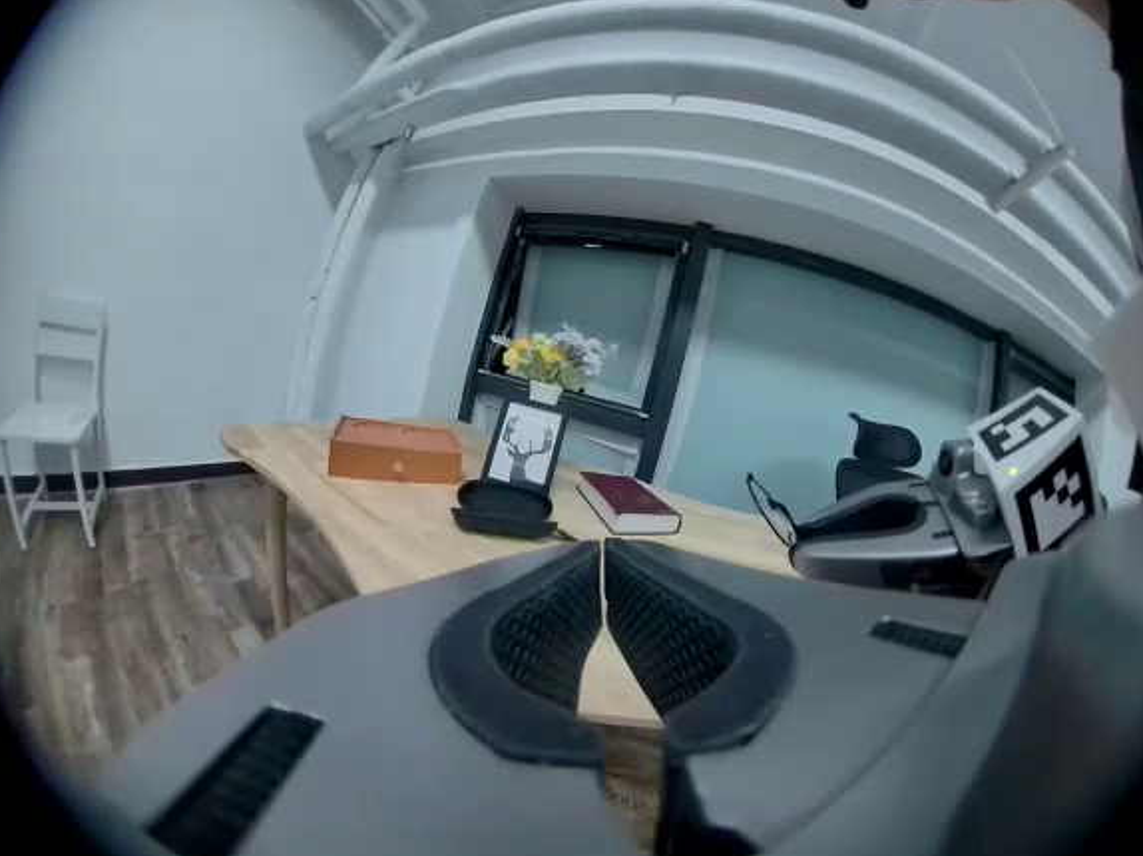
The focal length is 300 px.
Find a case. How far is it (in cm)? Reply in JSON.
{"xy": [502, 506], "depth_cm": 48.2}
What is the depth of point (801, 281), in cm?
113.1
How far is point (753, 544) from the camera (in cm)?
60.8
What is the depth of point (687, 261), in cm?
117.1
